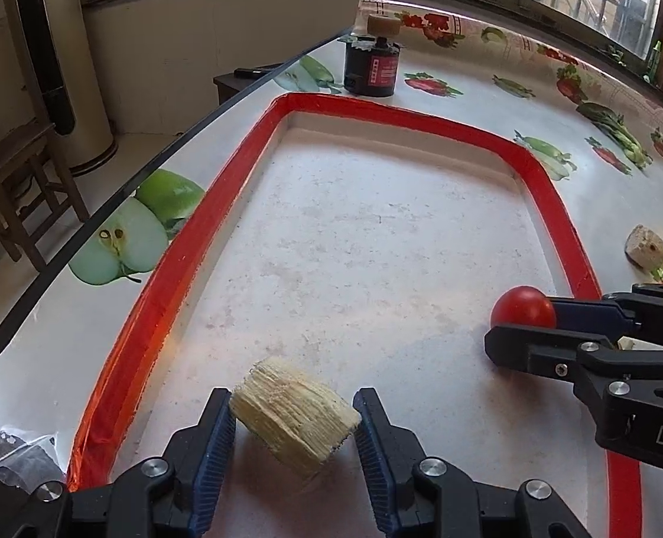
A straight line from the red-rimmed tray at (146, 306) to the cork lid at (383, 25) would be 35 centimetres long.
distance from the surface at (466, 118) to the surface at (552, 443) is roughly 33 centimetres
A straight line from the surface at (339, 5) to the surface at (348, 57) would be 113 centimetres long.
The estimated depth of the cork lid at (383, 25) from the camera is 31 centimetres.
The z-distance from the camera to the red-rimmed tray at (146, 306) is 12 centimetres.
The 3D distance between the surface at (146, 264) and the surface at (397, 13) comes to 55 centimetres.
